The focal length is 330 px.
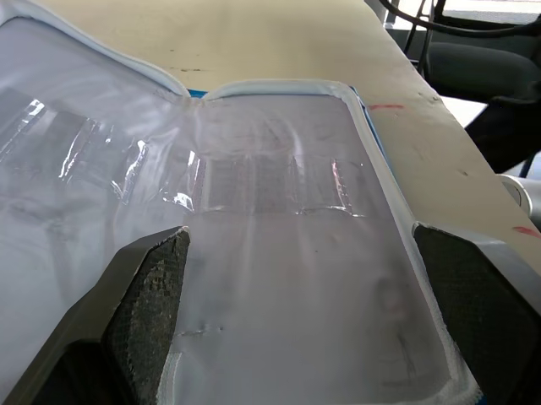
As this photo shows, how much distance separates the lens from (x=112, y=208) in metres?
0.108

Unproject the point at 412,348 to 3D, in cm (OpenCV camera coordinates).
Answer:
(3.5, 3.6, 8.2)

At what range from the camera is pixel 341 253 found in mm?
103

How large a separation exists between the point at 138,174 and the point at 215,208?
0.106ft

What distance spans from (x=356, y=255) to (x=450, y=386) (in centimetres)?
4.0

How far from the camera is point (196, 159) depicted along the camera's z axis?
132 mm

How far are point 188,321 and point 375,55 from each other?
0.773 feet

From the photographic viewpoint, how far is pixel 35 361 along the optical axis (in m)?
0.055

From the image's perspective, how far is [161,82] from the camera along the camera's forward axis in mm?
164

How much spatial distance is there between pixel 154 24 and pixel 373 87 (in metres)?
0.196

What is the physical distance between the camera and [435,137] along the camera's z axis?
16.7 cm

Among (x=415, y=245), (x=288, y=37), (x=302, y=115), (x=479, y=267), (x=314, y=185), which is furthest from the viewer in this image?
(x=288, y=37)

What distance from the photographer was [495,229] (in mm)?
122

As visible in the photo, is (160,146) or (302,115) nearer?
(160,146)

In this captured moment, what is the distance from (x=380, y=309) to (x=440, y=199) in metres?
0.064

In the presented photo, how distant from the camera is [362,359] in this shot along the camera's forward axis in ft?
0.265

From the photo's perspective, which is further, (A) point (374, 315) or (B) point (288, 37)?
(B) point (288, 37)

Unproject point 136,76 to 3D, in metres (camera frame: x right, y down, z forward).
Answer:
(-0.065, -0.061, 0.158)

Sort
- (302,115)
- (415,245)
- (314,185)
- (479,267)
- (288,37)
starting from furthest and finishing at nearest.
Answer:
(288,37), (302,115), (314,185), (415,245), (479,267)

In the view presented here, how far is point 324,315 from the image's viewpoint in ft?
0.294

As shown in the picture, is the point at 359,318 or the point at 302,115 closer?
the point at 359,318

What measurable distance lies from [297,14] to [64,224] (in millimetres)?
292

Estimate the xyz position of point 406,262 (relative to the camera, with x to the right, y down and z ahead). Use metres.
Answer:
(0.041, 0.018, 0.100)
